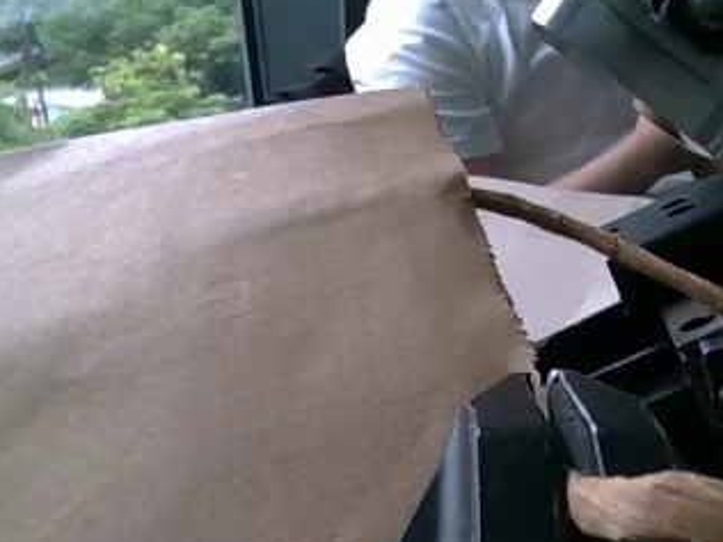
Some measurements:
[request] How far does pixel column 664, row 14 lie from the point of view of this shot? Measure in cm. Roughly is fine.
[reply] 14
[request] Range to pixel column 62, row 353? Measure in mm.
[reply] 136
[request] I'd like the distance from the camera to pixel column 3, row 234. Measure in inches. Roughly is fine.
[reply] 7
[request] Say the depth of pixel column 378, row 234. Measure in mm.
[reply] 147
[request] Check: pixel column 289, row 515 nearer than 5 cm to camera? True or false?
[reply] False.
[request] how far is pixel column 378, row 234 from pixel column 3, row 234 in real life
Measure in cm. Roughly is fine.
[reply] 7
